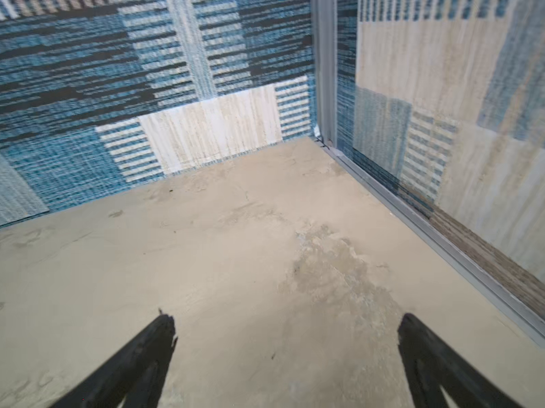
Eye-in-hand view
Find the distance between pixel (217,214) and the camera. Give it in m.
0.356 m
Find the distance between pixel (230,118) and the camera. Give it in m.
0.451 m
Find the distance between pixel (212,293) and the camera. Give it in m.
0.253 m
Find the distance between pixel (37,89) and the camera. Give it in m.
0.368 m
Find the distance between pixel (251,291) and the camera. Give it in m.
0.246 m
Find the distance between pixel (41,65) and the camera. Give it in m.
0.355 m
